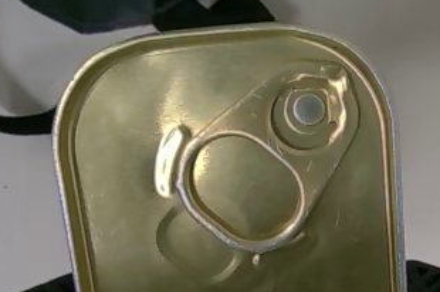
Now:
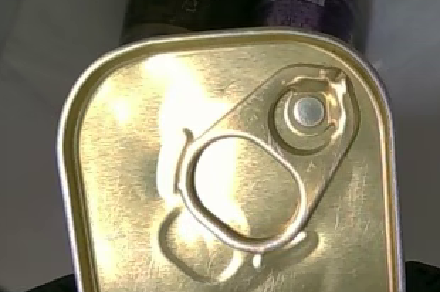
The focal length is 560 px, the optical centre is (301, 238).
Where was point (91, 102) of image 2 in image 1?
moved
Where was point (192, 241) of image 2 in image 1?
moved
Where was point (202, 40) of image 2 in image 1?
moved
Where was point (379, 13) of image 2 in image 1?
out of view
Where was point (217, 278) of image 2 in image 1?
moved
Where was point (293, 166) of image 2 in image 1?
moved
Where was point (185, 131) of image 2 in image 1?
moved
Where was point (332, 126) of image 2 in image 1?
moved
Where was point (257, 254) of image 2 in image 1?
moved
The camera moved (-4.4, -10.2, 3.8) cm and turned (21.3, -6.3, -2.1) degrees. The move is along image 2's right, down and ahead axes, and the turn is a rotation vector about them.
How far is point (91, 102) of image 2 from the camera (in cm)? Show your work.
Match in image 1: it moved, so can't triangulate
Depth by eye ≈ 9.0 cm
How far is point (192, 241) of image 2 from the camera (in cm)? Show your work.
Match in image 1: it moved, so can't triangulate
Depth by eye ≈ 9.2 cm
